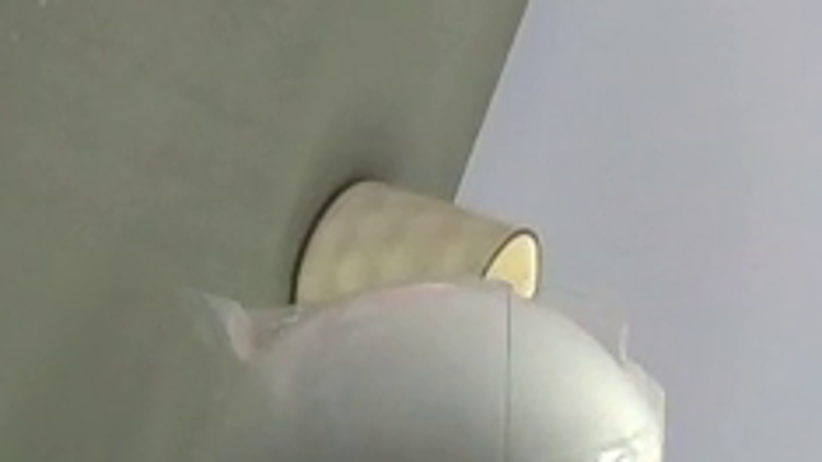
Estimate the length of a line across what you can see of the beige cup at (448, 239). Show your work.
True size ≈ 10.1 cm
Endpoints: (311, 244), (535, 236)
Size in the image = √((535 − 311)² + (244 − 236)²) = 224 px
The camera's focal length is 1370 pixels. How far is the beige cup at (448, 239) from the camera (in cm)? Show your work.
Distance = focal length × true size / size in the image = 1370 × 10.1 / 224 = 61.8 cm
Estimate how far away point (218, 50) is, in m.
0.506
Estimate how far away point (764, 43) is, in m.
0.766
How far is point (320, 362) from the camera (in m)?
0.126
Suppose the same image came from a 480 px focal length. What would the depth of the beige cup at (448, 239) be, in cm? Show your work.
Distance = focal length × true size / size in the image = 480 × 10.1 / 224 = 21.6 cm
